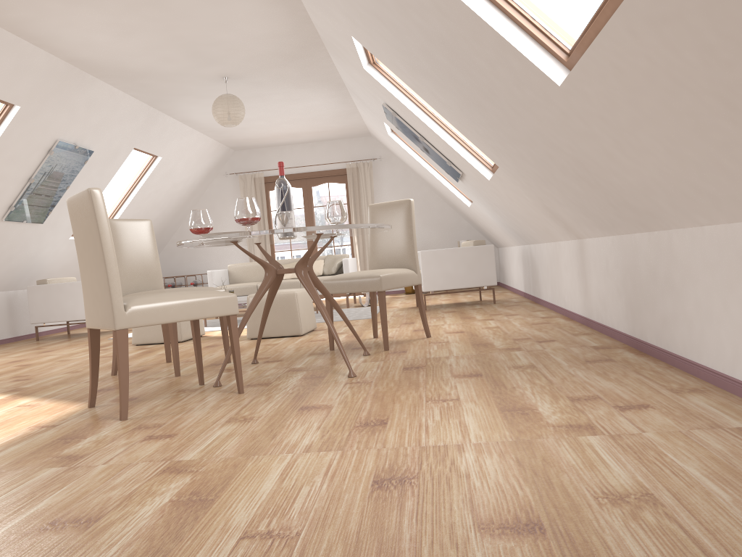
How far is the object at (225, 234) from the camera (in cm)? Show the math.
Edge pixels: (200, 235), (250, 233)
Actual size ≈ 26.2 cm
Size in the image = sqrt((250 - 200)^2 + (235 - 233)^2) = 50 px
Focal length ≈ 640 px
Distance from the camera = focal length * actual size / size in the image = 640 * 26.2 / 50 = 335.4 cm
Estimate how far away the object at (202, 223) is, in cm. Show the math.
Edge pixels: (201, 209), (201, 235)
Actual size ≈ 14.7 cm
Size in the image = 235 - 209 = 26 px
Distance from the camera = focal length * actual size / size in the image = 640 * 14.7 / 26 = 361.8 cm
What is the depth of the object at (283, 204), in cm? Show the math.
Edge pixels: (282, 175), (284, 227)
Actual size ≈ 29.7 cm
Size in the image = sqrt((284 - 282)^2 + (227 - 175)^2) = 52 px
Distance from the camera = focal length * actual size / size in the image = 640 * 29.7 / 52 = 365.5 cm
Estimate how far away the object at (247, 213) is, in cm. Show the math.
Edge pixels: (250, 197), (250, 229)
Actual size ≈ 16.7 cm
Size in the image = 229 - 197 = 32 px
Distance from the camera = focal length * actual size / size in the image = 640 * 16.7 / 32 = 334.0 cm
